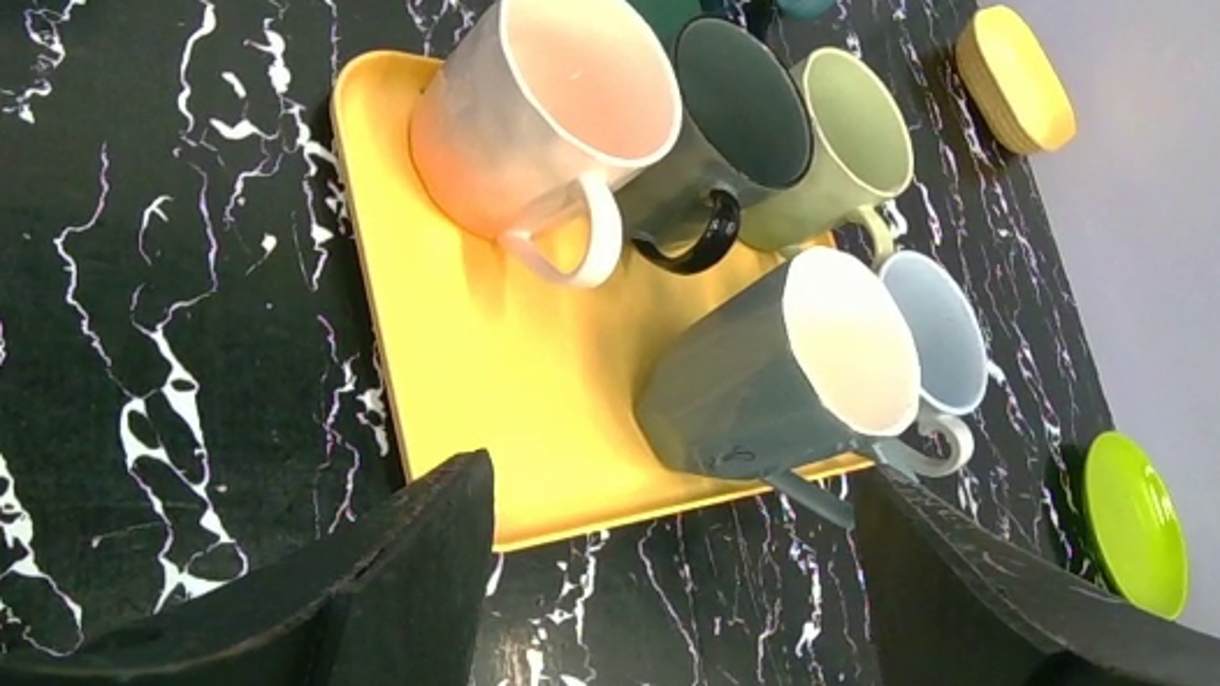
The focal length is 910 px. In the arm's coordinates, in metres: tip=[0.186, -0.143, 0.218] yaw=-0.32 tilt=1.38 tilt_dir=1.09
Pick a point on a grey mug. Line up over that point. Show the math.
Grey mug: at (799, 374)
Where the gripper would land: (274, 637)
Error right in the image ≈ 0.137 m
Error up in the image ≈ 0.099 m
Image right, in the arm's axes = (cos(yaw), sin(yaw)) = (cos(-0.32), sin(-0.32)) = (0.949, -0.315)
Image up, in the arm's axes = (-sin(yaw), cos(yaw)) = (0.315, 0.949)
Move = error right × image right + error up × image up = 0.137 × (0.949, -0.315) + 0.099 × (0.315, 0.949) = (0.161, 0.051) m
New position = tip + move = (0.186, -0.143) + (0.161, 0.051) = (0.347, -0.092) m
Length of the move = √(0.161² + 0.051²) = 0.169 m
Lined up already (within 0.02 m)? 0.169 ≥ 0.02, so no
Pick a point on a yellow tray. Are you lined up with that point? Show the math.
Yellow tray: at (520, 367)
Where the gripper would land: (274, 637)
Error right in the image ≈ 0.078 m
Error up in the image ≈ 0.123 m
Image right, in the arm's axes = (cos(yaw), sin(yaw)) = (cos(-0.32), sin(-0.32)) = (0.949, -0.315)
Image up, in the arm's axes = (-sin(yaw), cos(yaw)) = (0.315, 0.949)
Move = error right × image right + error up × image up = 0.078 × (0.949, -0.315) + 0.123 × (0.315, 0.949) = (0.113, 0.092) m
New position = tip + move = (0.186, -0.143) + (0.113, 0.092) = (0.299, -0.051) m
Length of the move = √(0.113² + 0.092²) = 0.146 m
Lined up (within 0.02 m)? 0.146 ≥ 0.02, so no
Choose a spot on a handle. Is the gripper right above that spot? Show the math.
Handle: at (604, 251)
Where the gripper would land: (274, 637)
Error right in the image ≈ 0.069 m
Error up in the image ≈ 0.142 m
Image right, in the arm's axes = (cos(yaw), sin(yaw)) = (cos(-0.32), sin(-0.32)) = (0.949, -0.315)
Image up, in the arm's axes = (-sin(yaw), cos(yaw)) = (0.315, 0.949)
Move = error right × image right + error up × image up = 0.069 × (0.949, -0.315) + 0.142 × (0.315, 0.949) = (0.110, 0.113) m
New position = tip + move = (0.186, -0.143) + (0.110, 0.113) = (0.296, -0.030) m
Length of the move = √(0.110² + 0.113²) = 0.158 m
Lined up (within 0.02 m)? 0.158 ≥ 0.02, so no
